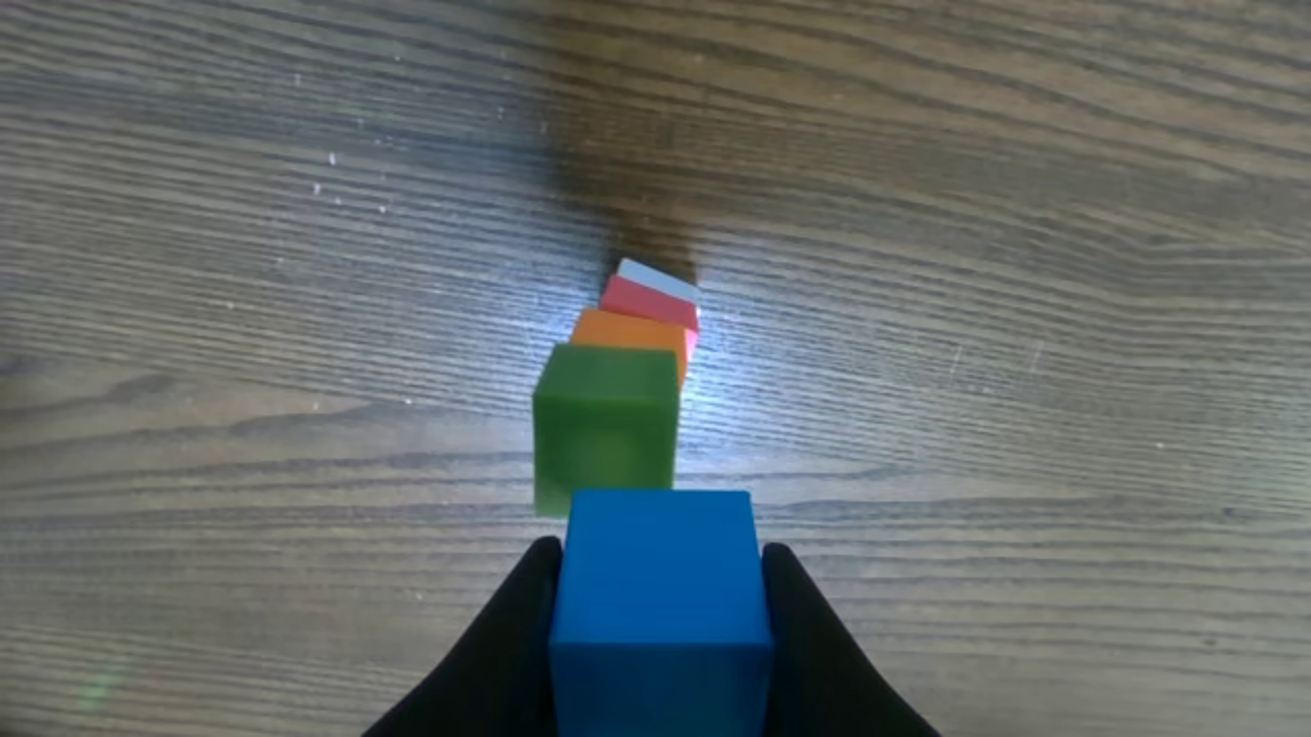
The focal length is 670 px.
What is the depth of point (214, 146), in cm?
20.3
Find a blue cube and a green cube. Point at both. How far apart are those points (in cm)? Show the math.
Blue cube: pixel (662, 641), depth ≈ 7.5 cm
Green cube: pixel (607, 387), depth ≈ 12.6 cm
Offset across the image ≈ 2.9 cm
Depth offset = 12.6 - 7.5 = 5.1 cm
Distance = sqrt(offset across the image^2 + depth offset^2) = sqrt(2.9^2 + 5.1^2) = 5.9 cm
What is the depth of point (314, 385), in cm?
23.1
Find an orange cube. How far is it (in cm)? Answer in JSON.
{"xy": [603, 328], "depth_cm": 15.6}
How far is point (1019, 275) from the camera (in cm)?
21.2
